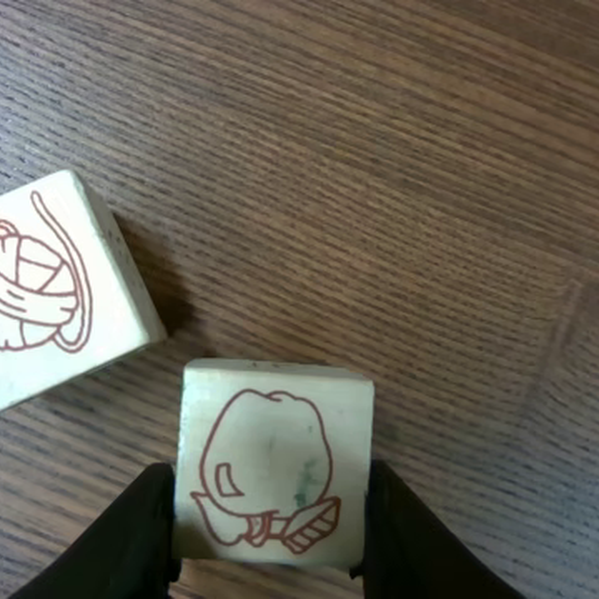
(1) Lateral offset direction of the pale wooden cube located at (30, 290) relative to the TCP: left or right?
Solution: left
